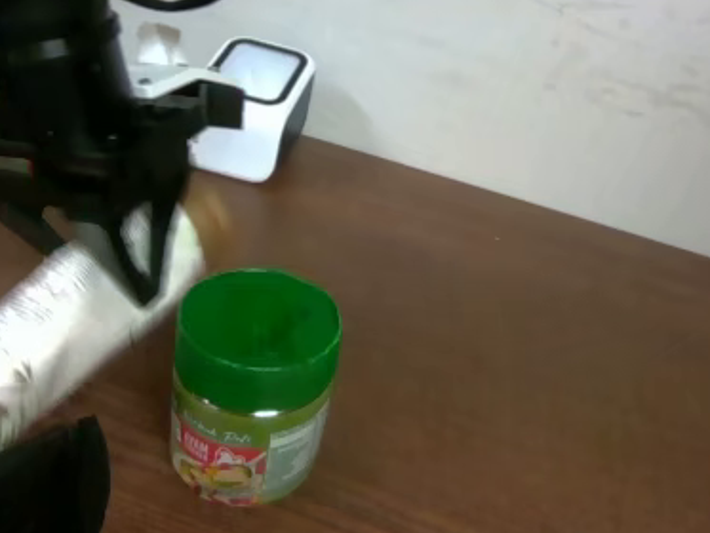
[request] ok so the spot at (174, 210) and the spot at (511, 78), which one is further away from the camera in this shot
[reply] spot at (511, 78)
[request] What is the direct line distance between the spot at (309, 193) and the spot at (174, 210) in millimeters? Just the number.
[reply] 243
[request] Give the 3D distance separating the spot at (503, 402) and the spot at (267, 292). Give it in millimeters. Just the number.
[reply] 171
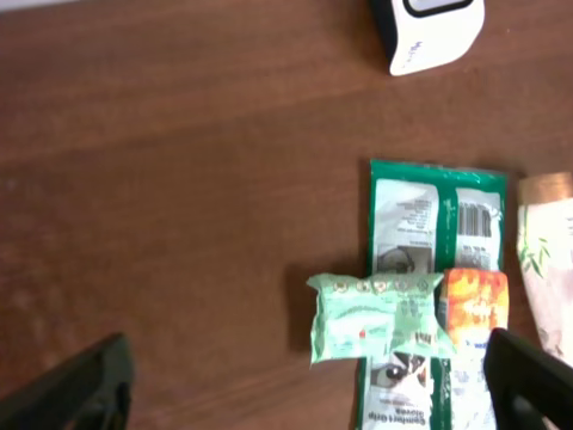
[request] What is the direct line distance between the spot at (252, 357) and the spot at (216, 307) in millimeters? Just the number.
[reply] 56
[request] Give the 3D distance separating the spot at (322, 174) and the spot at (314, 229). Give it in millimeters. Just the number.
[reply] 55
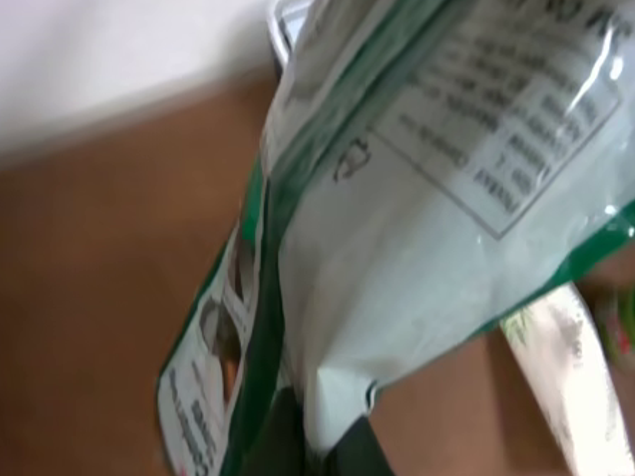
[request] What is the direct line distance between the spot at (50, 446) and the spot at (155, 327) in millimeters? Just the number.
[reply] 121
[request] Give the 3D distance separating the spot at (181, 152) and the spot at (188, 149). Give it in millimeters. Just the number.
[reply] 8
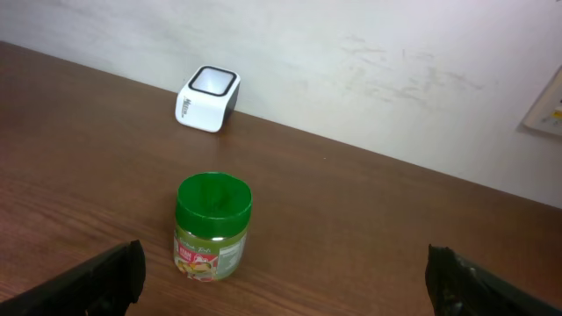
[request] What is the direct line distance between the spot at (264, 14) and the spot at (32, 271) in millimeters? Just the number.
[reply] 520
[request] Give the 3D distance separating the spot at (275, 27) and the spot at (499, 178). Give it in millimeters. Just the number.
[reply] 559
